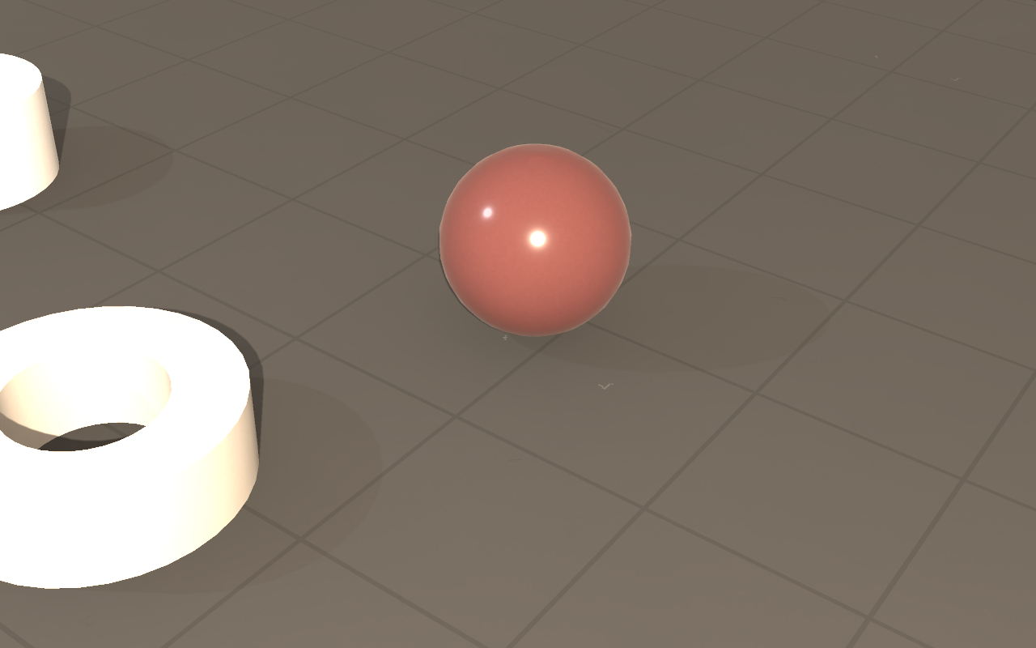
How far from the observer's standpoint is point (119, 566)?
227 millimetres

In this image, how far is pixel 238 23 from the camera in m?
0.447

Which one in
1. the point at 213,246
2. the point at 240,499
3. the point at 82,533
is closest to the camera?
the point at 82,533

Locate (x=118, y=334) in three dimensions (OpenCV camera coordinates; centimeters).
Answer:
(-8.0, 0.2, 25.8)

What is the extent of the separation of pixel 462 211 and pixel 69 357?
0.278 ft

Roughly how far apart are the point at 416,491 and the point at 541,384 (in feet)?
0.141

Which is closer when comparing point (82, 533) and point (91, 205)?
point (82, 533)

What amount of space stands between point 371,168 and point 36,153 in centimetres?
8.8

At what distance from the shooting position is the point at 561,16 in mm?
459

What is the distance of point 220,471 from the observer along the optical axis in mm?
234

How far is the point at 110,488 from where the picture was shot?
0.724 feet

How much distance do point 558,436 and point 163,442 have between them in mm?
80

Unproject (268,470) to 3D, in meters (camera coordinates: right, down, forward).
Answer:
(-0.049, 0.029, 0.254)

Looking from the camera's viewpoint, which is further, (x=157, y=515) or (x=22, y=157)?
(x=22, y=157)

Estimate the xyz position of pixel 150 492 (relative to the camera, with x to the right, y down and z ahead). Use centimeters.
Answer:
(-6.3, 2.9, 22.2)

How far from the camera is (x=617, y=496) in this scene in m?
0.250

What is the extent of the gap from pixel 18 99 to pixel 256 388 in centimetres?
11.6

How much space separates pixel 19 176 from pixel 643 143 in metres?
0.172

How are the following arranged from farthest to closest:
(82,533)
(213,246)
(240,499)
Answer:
1. (213,246)
2. (240,499)
3. (82,533)

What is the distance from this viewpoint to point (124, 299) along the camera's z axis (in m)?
0.303

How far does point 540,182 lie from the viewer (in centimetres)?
26.9

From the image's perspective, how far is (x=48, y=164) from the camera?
346mm
